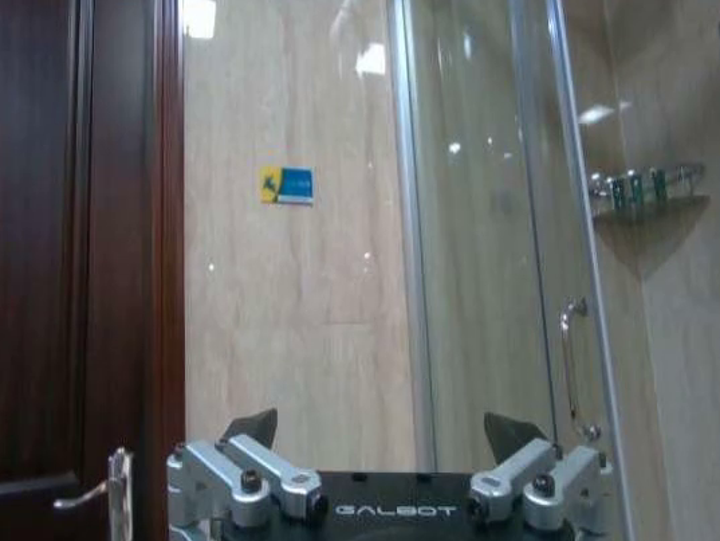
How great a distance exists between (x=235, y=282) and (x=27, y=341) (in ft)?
1.342

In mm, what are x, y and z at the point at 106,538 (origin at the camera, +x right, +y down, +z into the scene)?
(-504, 399, 859)

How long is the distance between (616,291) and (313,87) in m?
1.028

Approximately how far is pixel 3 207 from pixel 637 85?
1.754 m

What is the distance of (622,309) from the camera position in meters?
1.360

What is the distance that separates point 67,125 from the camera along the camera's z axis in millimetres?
939

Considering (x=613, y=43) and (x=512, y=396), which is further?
(x=613, y=43)

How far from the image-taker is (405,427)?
3.331 ft

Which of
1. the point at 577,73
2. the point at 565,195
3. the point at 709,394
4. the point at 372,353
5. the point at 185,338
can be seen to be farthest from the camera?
the point at 577,73

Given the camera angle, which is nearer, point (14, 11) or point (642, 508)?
point (14, 11)

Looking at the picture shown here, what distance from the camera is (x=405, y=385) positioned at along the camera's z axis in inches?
40.56

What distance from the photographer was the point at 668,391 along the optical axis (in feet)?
4.347

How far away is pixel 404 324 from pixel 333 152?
0.352 metres

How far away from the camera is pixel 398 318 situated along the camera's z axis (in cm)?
105.0

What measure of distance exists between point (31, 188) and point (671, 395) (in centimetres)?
171.9

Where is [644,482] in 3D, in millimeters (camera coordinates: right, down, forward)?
(844, 472, 1292)

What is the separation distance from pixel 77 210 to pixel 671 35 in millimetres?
1656

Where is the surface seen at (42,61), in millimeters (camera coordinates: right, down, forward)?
(-683, -337, 940)

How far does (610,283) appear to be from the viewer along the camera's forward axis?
1.331 m

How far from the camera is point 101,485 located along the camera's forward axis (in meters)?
0.867

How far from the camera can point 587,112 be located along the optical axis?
4.727 feet

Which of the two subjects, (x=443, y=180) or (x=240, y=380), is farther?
(x=443, y=180)

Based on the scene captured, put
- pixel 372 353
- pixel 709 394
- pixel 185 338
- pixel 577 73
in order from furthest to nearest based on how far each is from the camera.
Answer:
pixel 577 73
pixel 709 394
pixel 372 353
pixel 185 338
